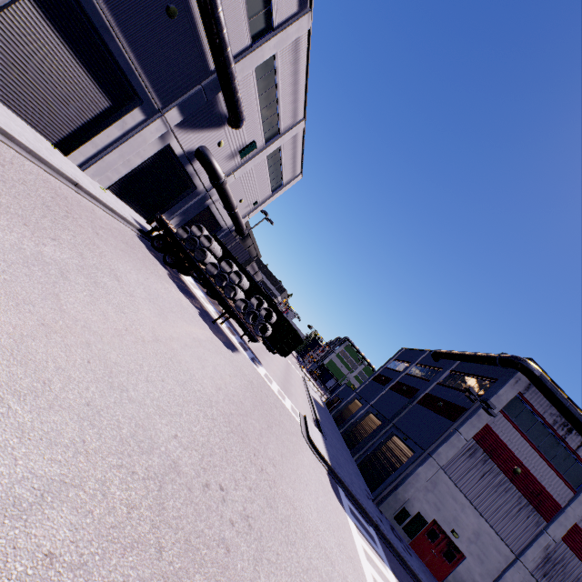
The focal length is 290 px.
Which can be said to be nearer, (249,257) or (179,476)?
(179,476)

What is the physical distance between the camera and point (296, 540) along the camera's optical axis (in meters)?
6.92

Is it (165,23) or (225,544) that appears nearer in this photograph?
(225,544)

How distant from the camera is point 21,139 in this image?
9.62 metres

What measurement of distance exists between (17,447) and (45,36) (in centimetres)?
1377

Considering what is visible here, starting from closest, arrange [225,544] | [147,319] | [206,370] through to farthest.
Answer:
1. [225,544]
2. [147,319]
3. [206,370]

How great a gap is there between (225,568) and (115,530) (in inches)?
80.2

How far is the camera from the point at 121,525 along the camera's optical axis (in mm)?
3475

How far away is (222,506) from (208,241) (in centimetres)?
1544

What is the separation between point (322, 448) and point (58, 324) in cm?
1578

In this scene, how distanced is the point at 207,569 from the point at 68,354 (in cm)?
387

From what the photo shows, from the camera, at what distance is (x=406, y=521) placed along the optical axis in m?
19.3

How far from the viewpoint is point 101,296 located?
7.23 metres

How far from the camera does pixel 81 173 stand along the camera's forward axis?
45.8ft

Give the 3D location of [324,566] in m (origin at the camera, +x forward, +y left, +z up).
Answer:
(7.24, -0.83, -6.84)

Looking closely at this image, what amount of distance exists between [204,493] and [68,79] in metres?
15.3

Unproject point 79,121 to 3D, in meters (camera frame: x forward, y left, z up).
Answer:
(12.95, 9.41, 7.54)

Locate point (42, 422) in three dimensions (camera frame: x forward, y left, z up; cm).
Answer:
(354, 302, -160)

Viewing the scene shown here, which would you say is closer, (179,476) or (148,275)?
(179,476)

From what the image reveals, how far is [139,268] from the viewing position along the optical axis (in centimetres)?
1195

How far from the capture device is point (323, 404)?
44.9m

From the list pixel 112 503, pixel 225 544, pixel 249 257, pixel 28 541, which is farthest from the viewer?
pixel 249 257

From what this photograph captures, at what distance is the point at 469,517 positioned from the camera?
1931 cm
